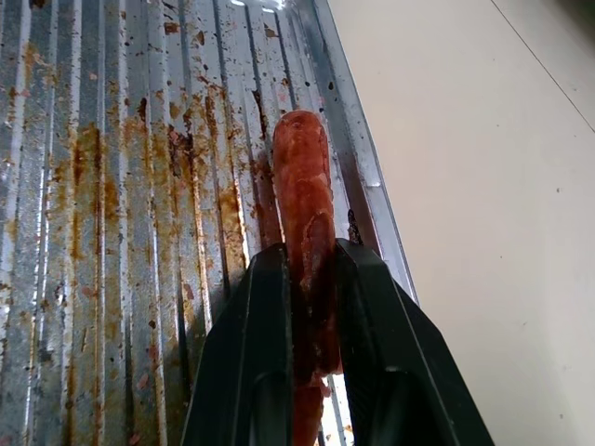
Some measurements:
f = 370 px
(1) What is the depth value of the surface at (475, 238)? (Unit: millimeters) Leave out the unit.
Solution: 134
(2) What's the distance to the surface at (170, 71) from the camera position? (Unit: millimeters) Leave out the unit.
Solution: 117
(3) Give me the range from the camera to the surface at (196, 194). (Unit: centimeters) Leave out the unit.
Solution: 10.4
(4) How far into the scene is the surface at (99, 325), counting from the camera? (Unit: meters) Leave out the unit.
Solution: 0.084
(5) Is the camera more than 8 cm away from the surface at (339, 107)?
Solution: Yes
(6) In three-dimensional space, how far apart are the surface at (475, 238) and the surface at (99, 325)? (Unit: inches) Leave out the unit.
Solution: 4.8
